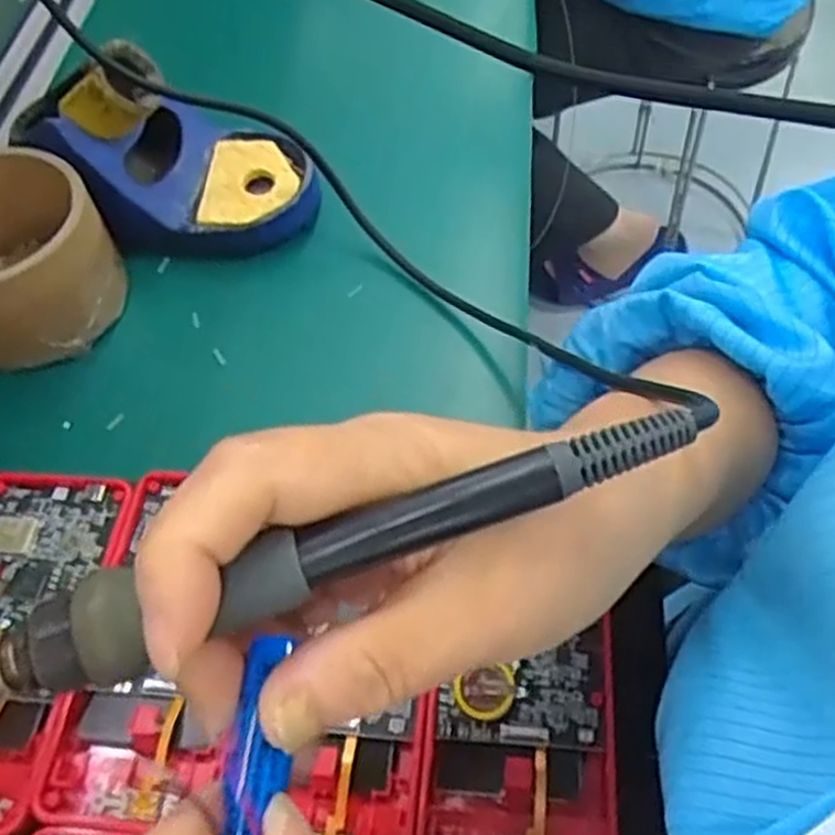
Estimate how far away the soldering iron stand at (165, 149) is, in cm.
42.7
